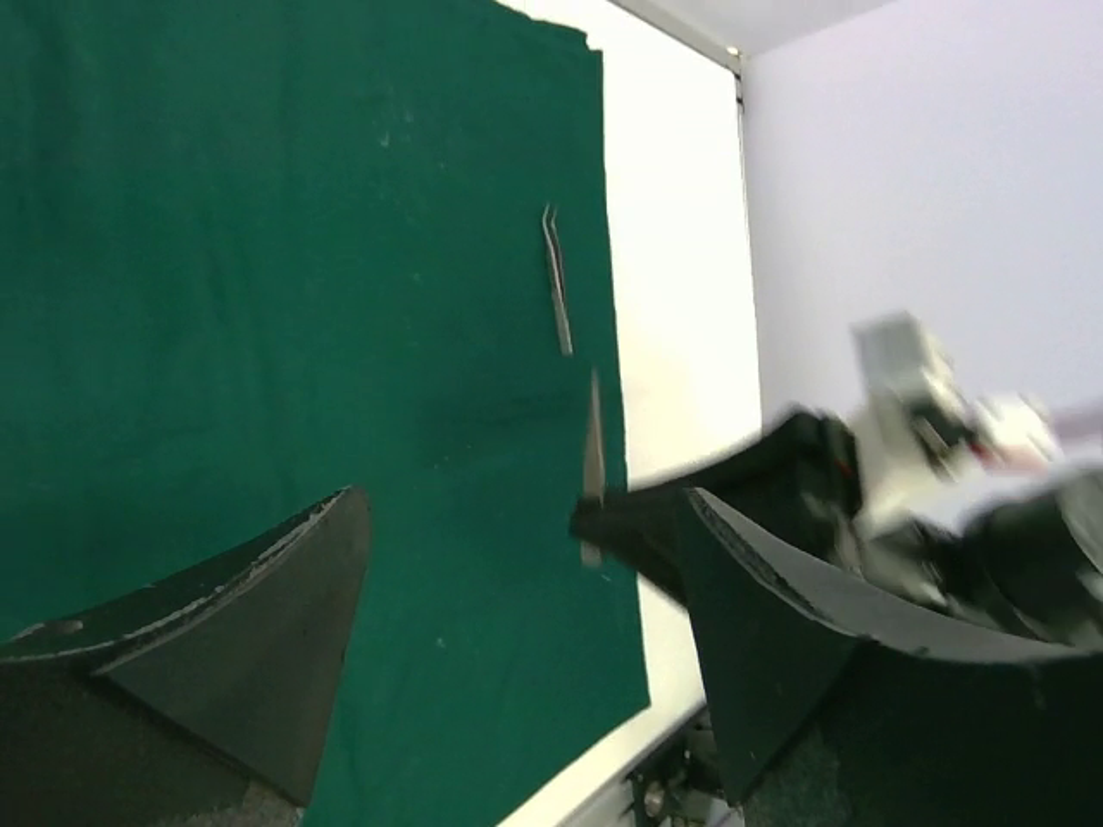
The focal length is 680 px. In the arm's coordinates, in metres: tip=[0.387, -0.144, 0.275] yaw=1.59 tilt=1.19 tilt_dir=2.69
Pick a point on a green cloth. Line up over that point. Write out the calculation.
Green cloth: at (273, 293)
Where the gripper would land: (135, 485)
Offset right in the image ≈ 0.062 m
Offset up in the image ≈ 0.106 m
Image right, in the arm's axes = (cos(yaw), sin(yaw)) = (cos(1.59), sin(1.59)) = (-0.019, 1.000)
Image up, in the arm's axes = (-sin(yaw), cos(yaw)) = (-1.000, -0.019)
Move = offset right × image right + offset up × image up = 0.062 × (-0.019, 1.000) + 0.106 × (-1.000, -0.019) = (-0.107, 0.060) m
Goal = tip + move = (0.387, -0.144) + (-0.107, 0.060) = (0.280, -0.084) m
Distance to move = √((-0.107)² + 0.060²) = 0.123 m
Already lined up (within 0.02 m)? 0.123 ≥ 0.02, so no
